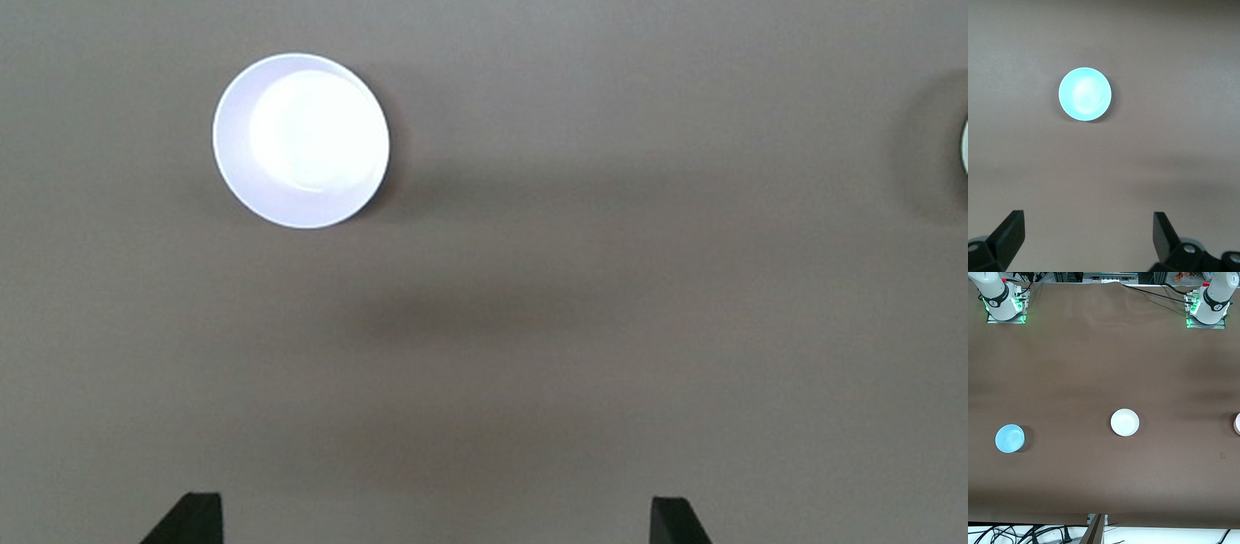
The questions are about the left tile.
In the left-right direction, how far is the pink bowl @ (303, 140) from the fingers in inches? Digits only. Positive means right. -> -4.9
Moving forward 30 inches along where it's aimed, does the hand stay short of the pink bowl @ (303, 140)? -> no
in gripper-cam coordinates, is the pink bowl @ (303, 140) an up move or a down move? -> up
